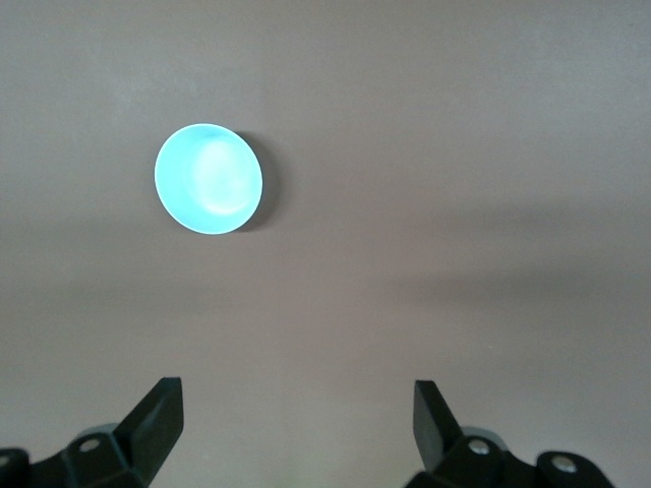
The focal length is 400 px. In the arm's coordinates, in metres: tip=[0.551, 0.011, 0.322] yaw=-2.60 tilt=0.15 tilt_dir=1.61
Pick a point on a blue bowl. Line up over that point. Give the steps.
Blue bowl: at (206, 173)
Spot straight below the gripper: (335, 229)
Error right in the image ≈ -0.150 m
Error up in the image ≈ 0.069 m
Image right, in the arm's axes = (cos(yaw), sin(yaw)) = (cos(-2.60), sin(-2.60)) = (-0.857, -0.516)
Image up, in the arm's axes = (-sin(yaw), cos(yaw)) = (0.516, -0.857)
Move = error right * image right + error up * image up = -0.150 * (-0.857, -0.516) + 0.069 * (0.516, -0.857) = (0.164, 0.018) m
Goal = tip + move = (0.551, 0.011) + (0.164, 0.018) = (0.715, 0.029) m
Length of the move = sqrt(0.164^2 + 0.018^2) = 0.165 m
Lined up already (within 0.02 m)? 0.165 >= 0.02, so no
